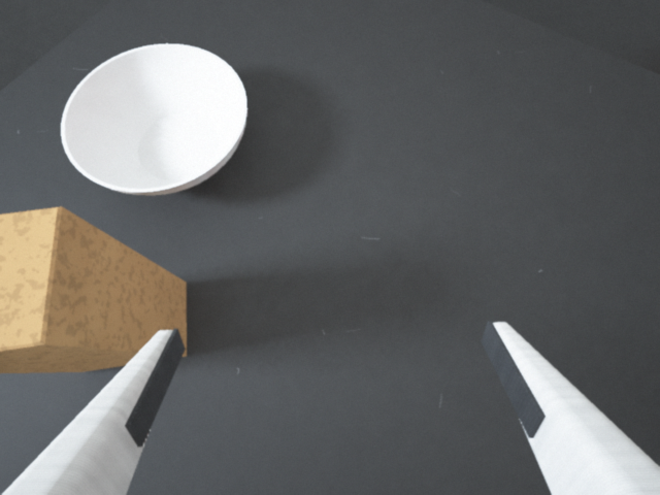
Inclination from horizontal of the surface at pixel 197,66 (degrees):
61 degrees
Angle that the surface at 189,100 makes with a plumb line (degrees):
48 degrees
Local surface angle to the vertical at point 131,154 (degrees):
51 degrees
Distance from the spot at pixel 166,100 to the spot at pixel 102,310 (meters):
0.178 metres
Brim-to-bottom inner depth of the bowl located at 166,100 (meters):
0.034 metres
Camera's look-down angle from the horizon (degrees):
71 degrees
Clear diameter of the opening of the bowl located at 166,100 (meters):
0.107 metres
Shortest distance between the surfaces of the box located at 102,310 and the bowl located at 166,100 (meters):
0.043 metres
